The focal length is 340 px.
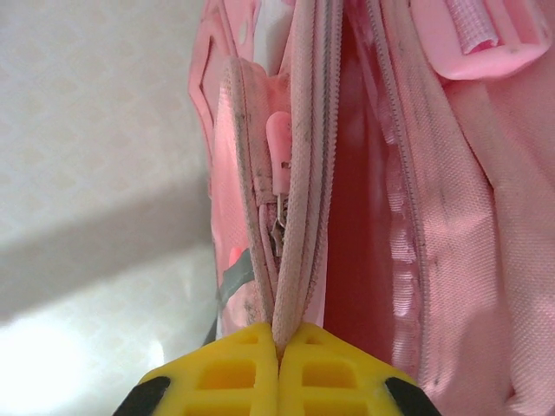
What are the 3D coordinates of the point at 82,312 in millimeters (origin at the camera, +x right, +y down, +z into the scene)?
(-307, 160, 533)

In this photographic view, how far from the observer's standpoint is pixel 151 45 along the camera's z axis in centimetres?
50.8

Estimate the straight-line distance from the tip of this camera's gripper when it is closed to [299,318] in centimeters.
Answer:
1.7

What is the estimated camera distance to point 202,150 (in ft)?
1.90

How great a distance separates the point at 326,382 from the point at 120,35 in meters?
0.56

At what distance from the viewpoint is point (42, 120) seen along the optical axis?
45.9 centimetres

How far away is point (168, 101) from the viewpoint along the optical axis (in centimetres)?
53.7

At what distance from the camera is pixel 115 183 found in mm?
521

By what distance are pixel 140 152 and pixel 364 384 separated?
1.758ft

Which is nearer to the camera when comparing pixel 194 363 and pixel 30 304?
pixel 194 363

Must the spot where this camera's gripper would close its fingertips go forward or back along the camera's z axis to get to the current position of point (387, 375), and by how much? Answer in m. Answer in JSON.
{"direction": "back", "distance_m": 0.029}

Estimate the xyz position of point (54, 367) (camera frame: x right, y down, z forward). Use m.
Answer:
(-0.348, 0.244, 0.527)

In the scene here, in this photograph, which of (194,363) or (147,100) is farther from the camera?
(147,100)

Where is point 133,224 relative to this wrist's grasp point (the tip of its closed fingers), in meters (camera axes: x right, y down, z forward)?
(-0.231, -0.013, 0.454)

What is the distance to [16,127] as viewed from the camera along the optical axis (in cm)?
44.6

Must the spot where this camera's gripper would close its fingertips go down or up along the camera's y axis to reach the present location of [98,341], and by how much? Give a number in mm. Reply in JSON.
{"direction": "down", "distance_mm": 179}

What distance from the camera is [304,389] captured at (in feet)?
0.20

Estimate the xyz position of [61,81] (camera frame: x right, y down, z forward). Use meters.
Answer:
(-0.295, -0.177, 0.461)

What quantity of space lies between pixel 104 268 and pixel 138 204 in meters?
0.11

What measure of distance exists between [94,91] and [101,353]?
1.362 feet

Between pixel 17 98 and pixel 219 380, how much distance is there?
1.723 ft

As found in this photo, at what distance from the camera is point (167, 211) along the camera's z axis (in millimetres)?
571

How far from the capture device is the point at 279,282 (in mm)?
80

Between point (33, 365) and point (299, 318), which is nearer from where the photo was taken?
point (299, 318)

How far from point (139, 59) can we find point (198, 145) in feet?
0.50
